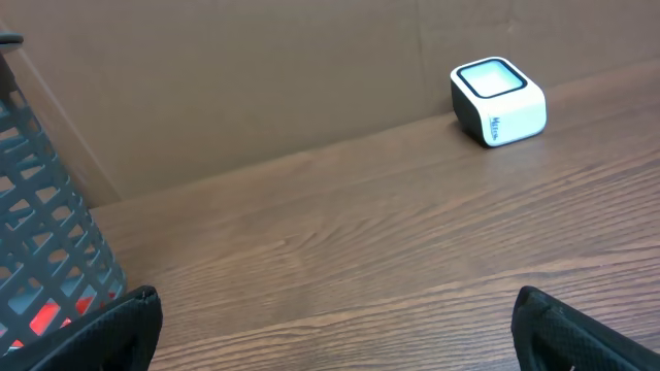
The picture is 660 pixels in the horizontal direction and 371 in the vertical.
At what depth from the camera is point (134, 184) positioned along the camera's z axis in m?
0.670

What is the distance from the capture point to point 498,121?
17.23 inches

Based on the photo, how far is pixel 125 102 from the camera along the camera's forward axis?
0.584 metres

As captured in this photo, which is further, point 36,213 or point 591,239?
point 591,239

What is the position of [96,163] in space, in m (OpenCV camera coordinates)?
(-0.456, -0.045, 0.644)

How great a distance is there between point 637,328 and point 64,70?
78.8 centimetres

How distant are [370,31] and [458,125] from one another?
0.207m

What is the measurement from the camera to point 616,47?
55.9 cm

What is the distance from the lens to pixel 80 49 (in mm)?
540

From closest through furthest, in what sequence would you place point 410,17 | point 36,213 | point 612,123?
point 36,213 → point 612,123 → point 410,17

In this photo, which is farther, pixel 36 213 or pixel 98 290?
pixel 98 290

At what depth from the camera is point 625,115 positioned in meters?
0.437

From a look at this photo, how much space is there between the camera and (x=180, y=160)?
2.113ft

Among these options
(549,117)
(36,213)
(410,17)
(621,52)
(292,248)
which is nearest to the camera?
(36,213)

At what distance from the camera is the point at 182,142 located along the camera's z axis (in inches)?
24.68

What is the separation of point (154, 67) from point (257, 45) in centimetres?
17.9

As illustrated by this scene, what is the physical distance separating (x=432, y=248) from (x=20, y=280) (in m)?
0.331

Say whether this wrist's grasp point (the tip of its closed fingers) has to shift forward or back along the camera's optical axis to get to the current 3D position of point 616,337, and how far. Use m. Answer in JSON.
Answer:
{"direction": "back", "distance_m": 0.030}

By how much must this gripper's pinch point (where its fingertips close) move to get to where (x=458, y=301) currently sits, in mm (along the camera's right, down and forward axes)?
(106, 61, 181)

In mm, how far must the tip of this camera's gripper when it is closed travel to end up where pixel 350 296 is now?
227

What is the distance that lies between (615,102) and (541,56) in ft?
0.471

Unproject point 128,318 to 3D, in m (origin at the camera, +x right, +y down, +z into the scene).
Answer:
(-0.046, 0.030, 0.076)

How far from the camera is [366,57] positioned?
0.557 meters

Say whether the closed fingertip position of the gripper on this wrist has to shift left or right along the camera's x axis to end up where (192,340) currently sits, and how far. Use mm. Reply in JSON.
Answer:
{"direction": "left", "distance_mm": 131}

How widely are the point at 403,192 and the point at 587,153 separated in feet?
0.720

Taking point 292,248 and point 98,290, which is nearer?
point 98,290

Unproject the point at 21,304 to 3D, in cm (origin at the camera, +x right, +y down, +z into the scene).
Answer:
(-21.1, 8.0, 22.6)
